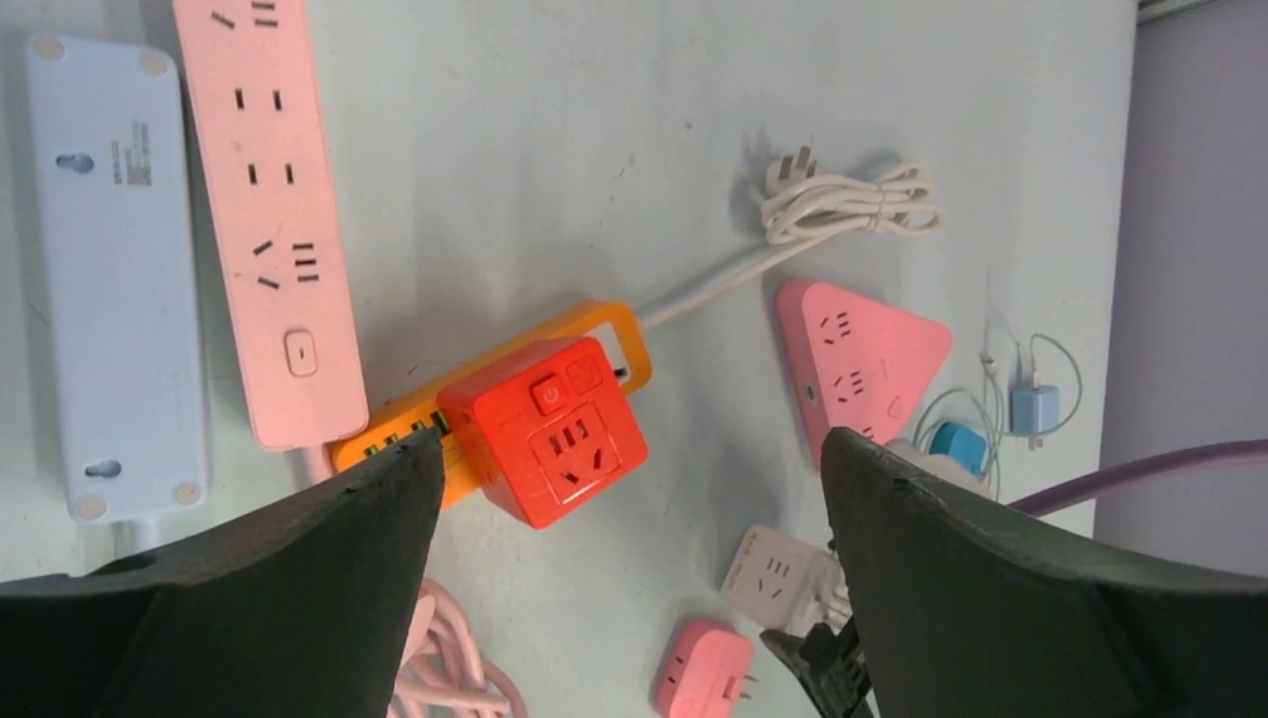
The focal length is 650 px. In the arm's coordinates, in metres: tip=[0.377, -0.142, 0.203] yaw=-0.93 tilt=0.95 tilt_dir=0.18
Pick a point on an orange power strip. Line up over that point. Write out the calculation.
Orange power strip: pixel (600, 320)
Where the gripper would land: (485, 399)
Error right in the image ≈ 0.080 m
Error up in the image ≈ 0.030 m
Image right, in the arm's axes = (cos(yaw), sin(yaw)) = (cos(-0.93), sin(-0.93)) = (0.598, -0.802)
Image up, in the arm's axes = (-sin(yaw), cos(yaw)) = (0.802, 0.598)
Move = error right × image right + error up × image up = 0.080 × (0.598, -0.802) + 0.030 × (0.802, 0.598) = (0.072, -0.046) m
Target = tip + move = (0.377, -0.142) + (0.072, -0.046) = (0.449, -0.188) m
Distance to move = √(0.072² + (-0.046)²) = 0.085 m
Lined up to begin with (within 0.02 m)? 0.085 ≥ 0.02, so no
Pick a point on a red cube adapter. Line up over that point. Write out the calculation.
Red cube adapter: pixel (711, 654)
Where the gripper would land: (485, 399)
Error right in the image ≈ 0.168 m
Error up in the image ≈ -0.179 m
Image right, in the arm's axes = (cos(yaw), sin(yaw)) = (cos(-0.93), sin(-0.93)) = (0.598, -0.802)
Image up, in the arm's axes = (-sin(yaw), cos(yaw)) = (0.802, 0.598)
Move = error right × image right + error up × image up = 0.168 × (0.598, -0.802) + (-0.179) × (0.802, 0.598) = (-0.043, -0.242) m
Target = tip + move = (0.377, -0.142) + (-0.043, -0.242) = (0.334, -0.384) m
Distance to move = √((-0.043)² + (-0.242)²) = 0.246 m
Lined up to begin with (within 0.02 m)? 0.246 ≥ 0.02, so no
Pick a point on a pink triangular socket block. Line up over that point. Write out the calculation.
Pink triangular socket block: pixel (869, 350)
Where the gripper would land: (485, 399)
Error right in the image ≈ 0.281 m
Error up in the image ≈ 0.011 m
Image right, in the arm's axes = (cos(yaw), sin(yaw)) = (cos(-0.93), sin(-0.93)) = (0.598, -0.802)
Image up, in the arm's axes = (-sin(yaw), cos(yaw)) = (0.802, 0.598)
Move = error right × image right + error up × image up = 0.281 × (0.598, -0.802) + 0.011 × (0.802, 0.598) = (0.177, -0.219) m
Target = tip + move = (0.377, -0.142) + (0.177, -0.219) = (0.554, -0.361) m
Distance to move = √(0.177² + (-0.219)²) = 0.282 m
Lined up to begin with (within 0.02 m)? 0.282 ≥ 0.02, so no
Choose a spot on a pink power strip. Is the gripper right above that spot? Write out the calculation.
Pink power strip: pixel (244, 38)
Where the gripper would land: (485, 399)
Error right in the image ≈ -0.074 m
Error up in the image ≈ 0.137 m
Image right, in the arm's axes = (cos(yaw), sin(yaw)) = (cos(-0.93), sin(-0.93)) = (0.598, -0.802)
Image up, in the arm's axes = (-sin(yaw), cos(yaw)) = (0.802, 0.598)
Move = error right × image right + error up × image up = -0.074 × (0.598, -0.802) + 0.137 × (0.802, 0.598) = (0.066, 0.141) m
Target = tip + move = (0.377, -0.142) + (0.066, 0.141) = (0.443, -0.001) m
Distance to move = √(0.066² + 0.141²) = 0.156 m
Lined up (within 0.02 m)? 0.156 ≥ 0.02, so no
